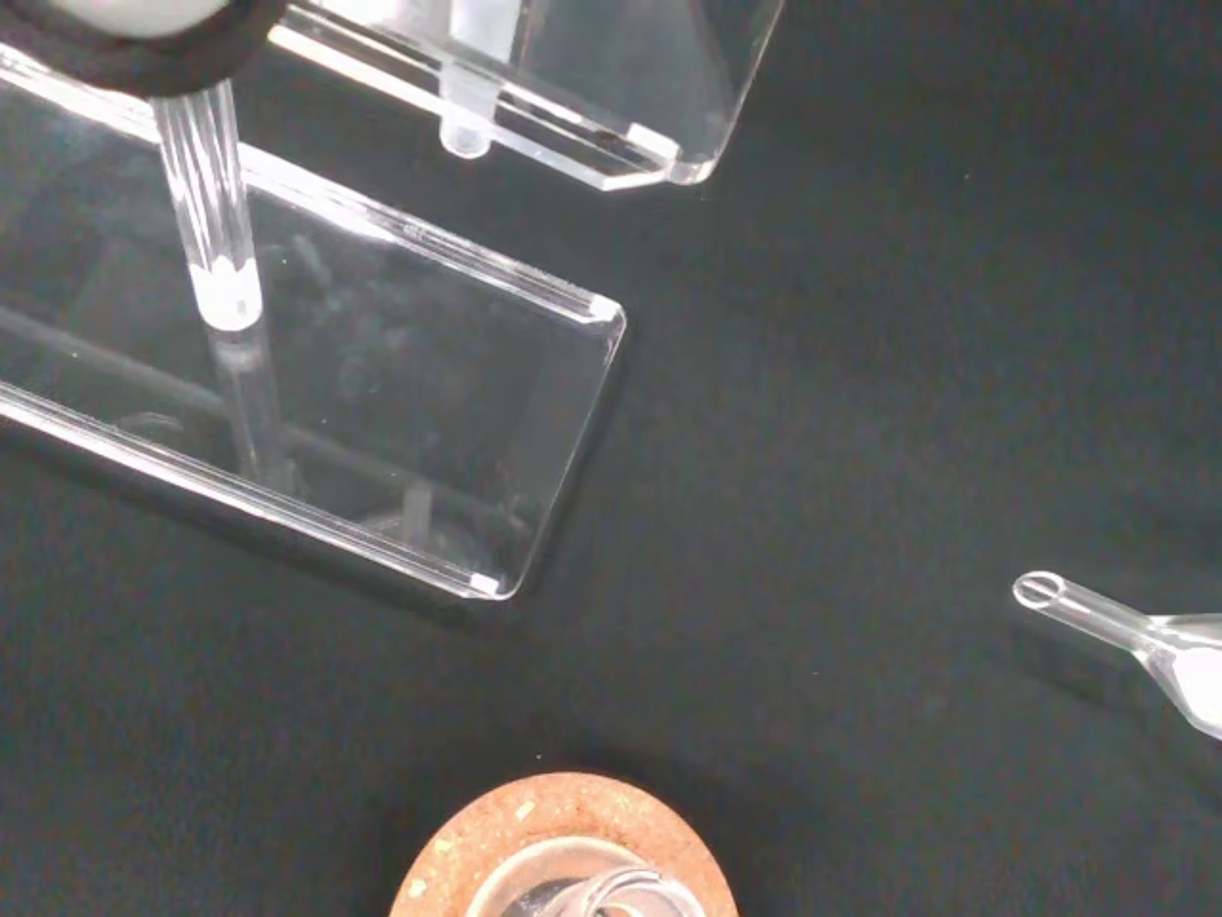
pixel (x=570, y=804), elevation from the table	2.7 centimetres
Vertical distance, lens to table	29.6 centimetres
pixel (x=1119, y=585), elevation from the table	0.0 centimetres
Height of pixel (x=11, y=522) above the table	0.0 centimetres
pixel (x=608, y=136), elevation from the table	17.5 centimetres
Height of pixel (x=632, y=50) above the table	17.7 centimetres
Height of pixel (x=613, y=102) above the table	17.6 centimetres
